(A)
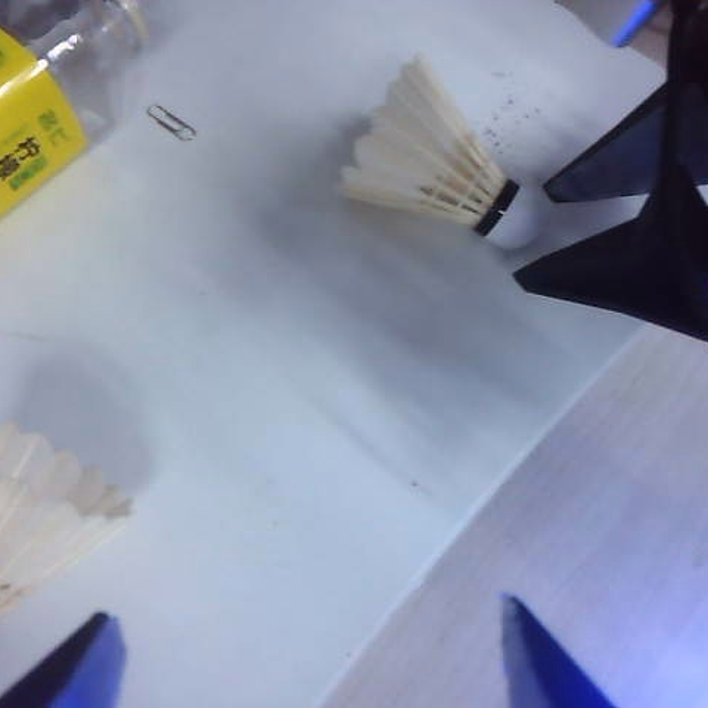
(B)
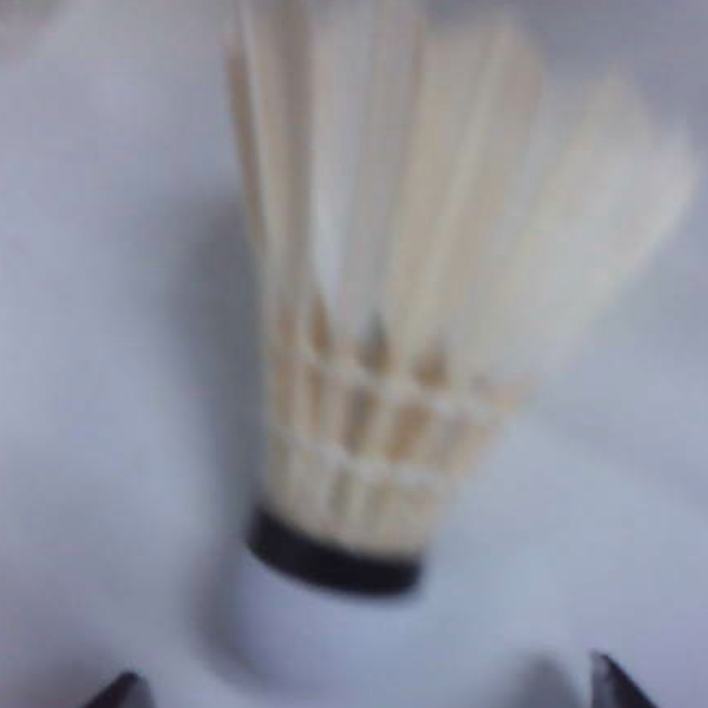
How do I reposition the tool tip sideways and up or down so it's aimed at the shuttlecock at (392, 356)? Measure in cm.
0.4 centimeters to the right, then 3.9 centimeters up

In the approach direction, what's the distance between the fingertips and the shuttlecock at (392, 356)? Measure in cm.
Approx. 1.5 centimeters

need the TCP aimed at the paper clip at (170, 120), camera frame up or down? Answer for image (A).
Up

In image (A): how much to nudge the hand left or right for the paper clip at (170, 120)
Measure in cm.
9.1 centimeters to the left

